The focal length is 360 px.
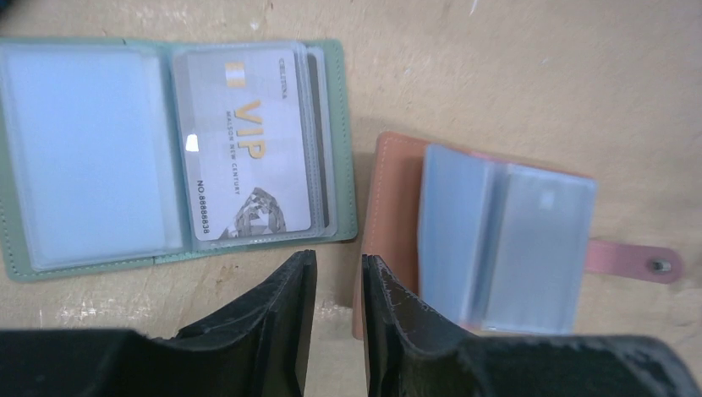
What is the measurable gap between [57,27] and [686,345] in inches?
17.26

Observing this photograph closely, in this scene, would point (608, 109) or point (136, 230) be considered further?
point (608, 109)

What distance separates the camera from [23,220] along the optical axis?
0.516ft

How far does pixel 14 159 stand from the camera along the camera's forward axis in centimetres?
15.4

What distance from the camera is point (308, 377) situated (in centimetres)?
20.0

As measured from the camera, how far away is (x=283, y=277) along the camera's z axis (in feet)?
0.363

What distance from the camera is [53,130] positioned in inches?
6.10

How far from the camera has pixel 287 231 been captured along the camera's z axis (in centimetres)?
17.5

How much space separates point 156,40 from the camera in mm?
173

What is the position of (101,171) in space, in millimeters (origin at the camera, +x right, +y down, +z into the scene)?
(-109, -12, 159)

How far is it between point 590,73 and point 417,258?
170mm

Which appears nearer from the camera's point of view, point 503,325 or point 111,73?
point 111,73

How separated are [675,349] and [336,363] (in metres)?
0.258

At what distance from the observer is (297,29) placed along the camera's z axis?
0.188 metres

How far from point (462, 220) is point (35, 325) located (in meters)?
0.215

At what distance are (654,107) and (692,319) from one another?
16.2 centimetres

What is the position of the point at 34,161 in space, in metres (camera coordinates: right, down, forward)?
(-0.134, -0.016, 0.155)

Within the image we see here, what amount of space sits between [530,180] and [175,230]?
0.615 feet

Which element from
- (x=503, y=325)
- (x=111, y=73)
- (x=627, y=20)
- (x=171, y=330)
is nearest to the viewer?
(x=111, y=73)

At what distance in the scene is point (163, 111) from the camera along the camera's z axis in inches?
6.48

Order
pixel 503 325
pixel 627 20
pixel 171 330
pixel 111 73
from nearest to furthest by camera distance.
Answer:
pixel 111 73
pixel 171 330
pixel 503 325
pixel 627 20

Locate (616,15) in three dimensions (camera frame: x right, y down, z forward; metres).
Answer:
(0.174, -0.120, 0.234)
